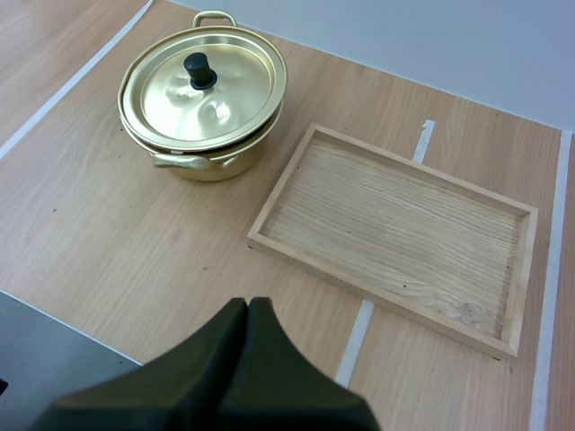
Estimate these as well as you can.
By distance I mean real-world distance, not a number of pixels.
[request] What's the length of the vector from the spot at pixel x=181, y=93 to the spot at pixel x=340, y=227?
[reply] 209 mm
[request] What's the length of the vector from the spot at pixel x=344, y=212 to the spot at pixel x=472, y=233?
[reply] 135 mm
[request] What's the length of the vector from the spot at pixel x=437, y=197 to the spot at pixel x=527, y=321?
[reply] 148 mm
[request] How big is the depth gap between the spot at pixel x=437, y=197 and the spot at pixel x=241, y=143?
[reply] 50 mm
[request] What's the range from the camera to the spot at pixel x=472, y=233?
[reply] 363 mm
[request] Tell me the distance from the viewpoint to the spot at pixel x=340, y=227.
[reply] 361 mm
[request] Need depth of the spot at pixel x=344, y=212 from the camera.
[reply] 369 mm
